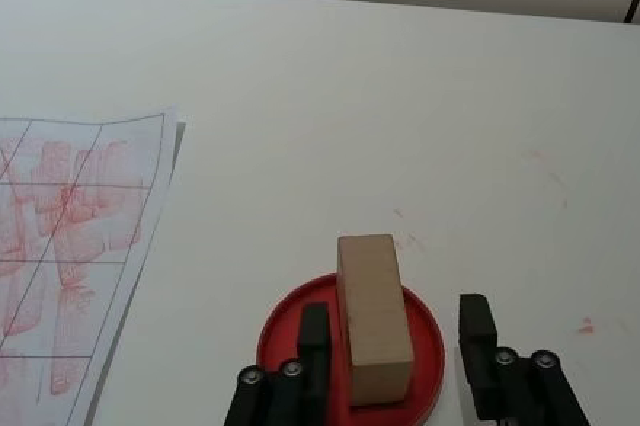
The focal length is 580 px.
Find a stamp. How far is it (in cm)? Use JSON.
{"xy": [368, 291], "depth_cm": 17.0}
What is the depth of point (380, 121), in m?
0.275
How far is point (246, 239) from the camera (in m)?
0.231
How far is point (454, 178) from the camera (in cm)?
25.7
